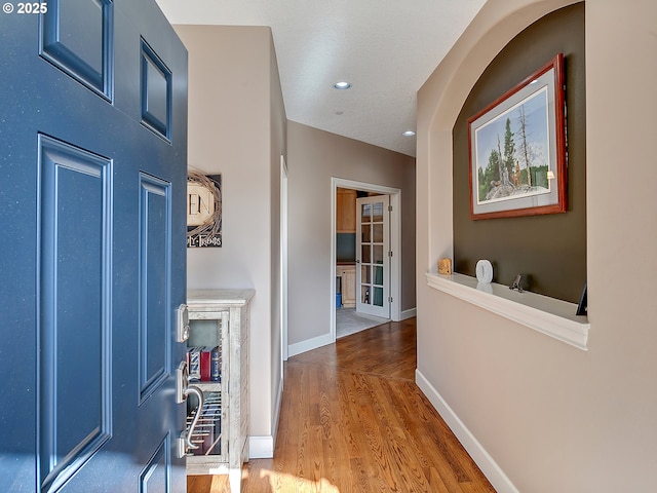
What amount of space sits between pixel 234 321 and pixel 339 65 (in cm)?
201

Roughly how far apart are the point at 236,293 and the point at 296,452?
1.07m

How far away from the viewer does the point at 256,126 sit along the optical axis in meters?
2.16

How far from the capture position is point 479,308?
6.75ft

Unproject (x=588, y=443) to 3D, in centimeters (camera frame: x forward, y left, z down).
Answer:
(125, -91, 69)

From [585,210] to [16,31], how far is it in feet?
5.95

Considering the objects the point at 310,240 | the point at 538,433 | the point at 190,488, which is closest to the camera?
the point at 538,433

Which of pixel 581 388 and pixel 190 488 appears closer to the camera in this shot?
pixel 581 388

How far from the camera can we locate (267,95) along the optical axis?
7.13 feet

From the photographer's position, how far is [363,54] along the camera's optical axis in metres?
2.51

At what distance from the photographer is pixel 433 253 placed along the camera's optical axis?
2867 mm

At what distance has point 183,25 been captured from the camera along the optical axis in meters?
2.14

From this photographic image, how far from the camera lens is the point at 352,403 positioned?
284 centimetres

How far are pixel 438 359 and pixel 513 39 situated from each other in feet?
7.11

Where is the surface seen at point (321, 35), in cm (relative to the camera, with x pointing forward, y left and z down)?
(228, 4, -135)

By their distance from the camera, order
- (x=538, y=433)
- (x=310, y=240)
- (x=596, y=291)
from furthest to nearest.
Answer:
(x=310, y=240) → (x=538, y=433) → (x=596, y=291)

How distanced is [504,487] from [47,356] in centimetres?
208

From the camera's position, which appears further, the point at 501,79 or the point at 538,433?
the point at 501,79

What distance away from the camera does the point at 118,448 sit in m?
0.64

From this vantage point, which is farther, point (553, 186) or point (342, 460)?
point (342, 460)

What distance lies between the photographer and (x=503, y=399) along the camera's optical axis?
180cm

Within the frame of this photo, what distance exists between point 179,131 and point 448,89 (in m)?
2.14

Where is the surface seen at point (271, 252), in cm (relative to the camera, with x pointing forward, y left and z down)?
(227, 36, 4)
